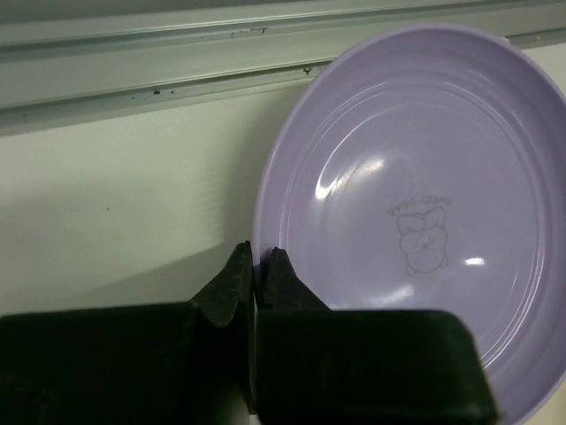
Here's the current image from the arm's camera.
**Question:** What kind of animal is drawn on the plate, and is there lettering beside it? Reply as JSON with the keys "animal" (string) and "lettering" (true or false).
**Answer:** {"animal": "bear", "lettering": true}

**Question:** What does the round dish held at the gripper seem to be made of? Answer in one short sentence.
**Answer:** It seems to be made of smooth, shiny plastic.

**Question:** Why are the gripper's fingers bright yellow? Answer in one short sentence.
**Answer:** The gripper's fingers are not yellow; they are black.

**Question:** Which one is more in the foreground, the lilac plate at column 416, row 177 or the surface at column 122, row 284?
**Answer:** The surface at column 122, row 284

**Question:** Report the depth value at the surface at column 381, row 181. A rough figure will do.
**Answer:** Approx. 7 in

